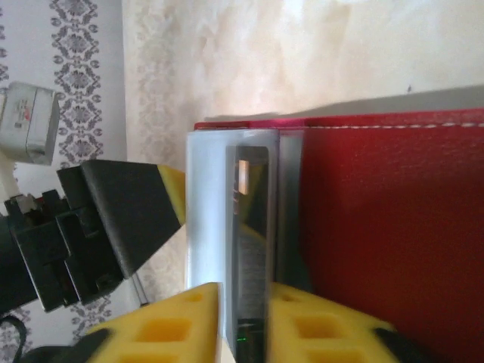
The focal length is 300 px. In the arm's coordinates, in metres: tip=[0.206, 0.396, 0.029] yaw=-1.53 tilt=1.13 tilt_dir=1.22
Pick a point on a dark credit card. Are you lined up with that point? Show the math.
Dark credit card: at (253, 242)
Where the gripper would land if it went straight down: (244, 297)
Offset right in the image ≈ 0.007 m
Offset up in the image ≈ 0.020 m
Image right, in the arm's axes = (cos(yaw), sin(yaw)) = (cos(-1.53), sin(-1.53)) = (0.041, -0.999)
Image up, in the arm's axes = (-sin(yaw), cos(yaw)) = (0.999, 0.041)
Move = offset right × image right + offset up × image up = 0.007 × (0.041, -0.999) + 0.020 × (0.999, 0.041) = (0.020, -0.006) m
New position = tip + move = (0.206, 0.396) + (0.020, -0.006) = (0.226, 0.390) m
Distance to move = √(0.020² + (-0.006)²) = 0.021 m
Lined up (within 0.02 m)? 0.021 ≥ 0.02, so no
